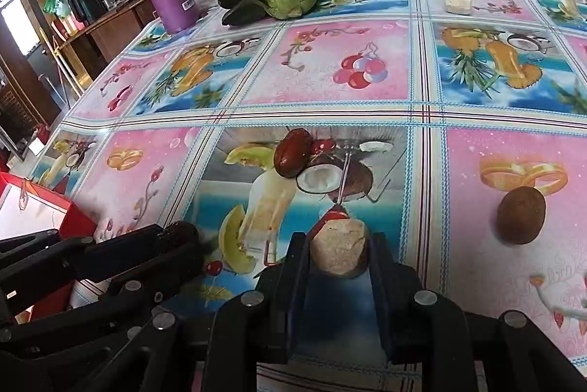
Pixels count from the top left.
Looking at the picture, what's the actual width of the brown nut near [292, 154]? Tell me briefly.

0.019 metres or so.

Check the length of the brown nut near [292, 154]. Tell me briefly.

Maybe 0.029 metres.

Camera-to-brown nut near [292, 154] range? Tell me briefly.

The camera is 0.155 metres from the brown nut near [292, 154].

